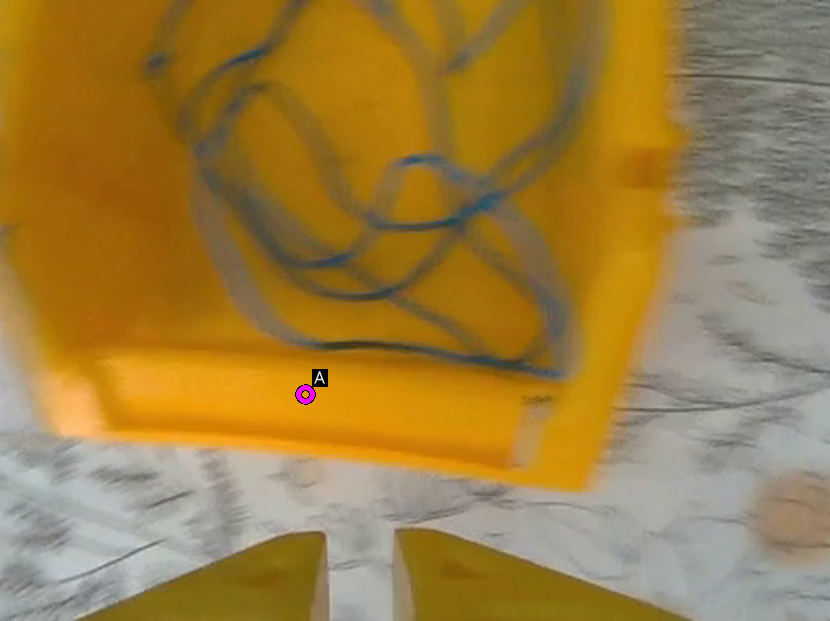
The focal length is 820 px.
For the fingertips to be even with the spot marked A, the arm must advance three inches.
